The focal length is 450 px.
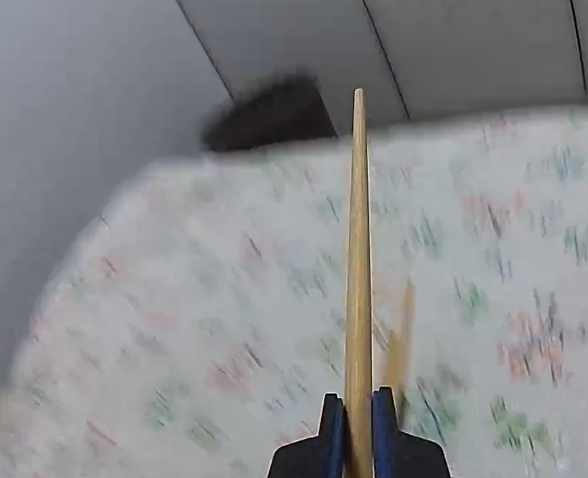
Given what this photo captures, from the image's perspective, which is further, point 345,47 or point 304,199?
point 345,47

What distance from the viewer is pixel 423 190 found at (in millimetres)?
358

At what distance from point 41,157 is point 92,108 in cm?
14.3

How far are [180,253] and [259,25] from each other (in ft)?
2.19

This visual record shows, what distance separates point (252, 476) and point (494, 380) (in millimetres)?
151

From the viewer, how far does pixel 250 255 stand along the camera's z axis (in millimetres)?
406

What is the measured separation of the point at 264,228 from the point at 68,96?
52.4cm

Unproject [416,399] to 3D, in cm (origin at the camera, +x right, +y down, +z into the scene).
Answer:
(6.6, 8.7, 22.6)

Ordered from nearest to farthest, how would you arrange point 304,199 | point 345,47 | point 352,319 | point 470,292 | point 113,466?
point 352,319, point 470,292, point 113,466, point 304,199, point 345,47

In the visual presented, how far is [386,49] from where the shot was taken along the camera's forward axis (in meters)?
0.87

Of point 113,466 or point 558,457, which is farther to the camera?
point 113,466

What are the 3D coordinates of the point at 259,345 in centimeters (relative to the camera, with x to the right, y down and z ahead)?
(-2.6, 7.6, 31.7)

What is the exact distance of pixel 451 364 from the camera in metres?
0.23

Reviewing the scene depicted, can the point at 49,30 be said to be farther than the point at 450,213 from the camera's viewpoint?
Yes

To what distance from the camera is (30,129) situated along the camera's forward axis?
0.63 metres

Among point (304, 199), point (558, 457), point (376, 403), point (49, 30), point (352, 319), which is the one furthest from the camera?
point (49, 30)

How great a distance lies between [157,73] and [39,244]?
444mm

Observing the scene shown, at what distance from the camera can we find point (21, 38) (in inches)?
23.91

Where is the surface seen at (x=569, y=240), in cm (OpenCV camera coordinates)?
(17.6, -0.4, 25.0)

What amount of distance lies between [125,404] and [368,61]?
81.9 centimetres

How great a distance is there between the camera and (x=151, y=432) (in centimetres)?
30.4

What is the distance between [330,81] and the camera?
96.5cm

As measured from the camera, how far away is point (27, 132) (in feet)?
2.05
